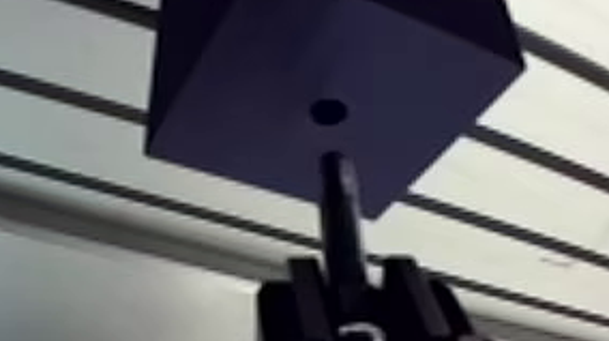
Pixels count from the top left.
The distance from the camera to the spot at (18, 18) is twenty-seven centimetres.
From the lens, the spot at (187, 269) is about thirty-eight centimetres away.
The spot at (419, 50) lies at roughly twenty centimetres from the camera.
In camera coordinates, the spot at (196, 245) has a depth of thirty-nine centimetres.
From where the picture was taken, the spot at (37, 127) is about thirty-two centimetres away.
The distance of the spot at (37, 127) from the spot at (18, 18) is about six centimetres.
